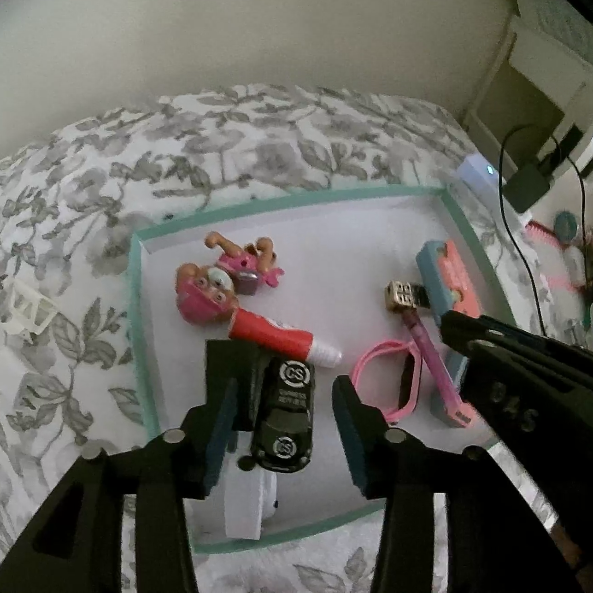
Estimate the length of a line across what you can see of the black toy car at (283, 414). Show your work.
Real size ≈ 2.9 cm
Edge pixels: (258, 411), (312, 419)
Size in pixels = √((312 − 258)² + (419 − 411)²) = 55 px
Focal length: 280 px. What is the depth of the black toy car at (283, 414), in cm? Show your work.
Depth = focal length × real size ÷ size in pixels = 280 × 2.9 ÷ 55 = 14.8 cm
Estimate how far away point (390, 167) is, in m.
0.271
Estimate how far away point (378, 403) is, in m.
0.184
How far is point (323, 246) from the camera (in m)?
0.225
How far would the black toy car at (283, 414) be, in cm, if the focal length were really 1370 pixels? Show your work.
Depth = focal length × real size ÷ size in pixels = 1370 × 2.9 ÷ 55 = 72.2 cm
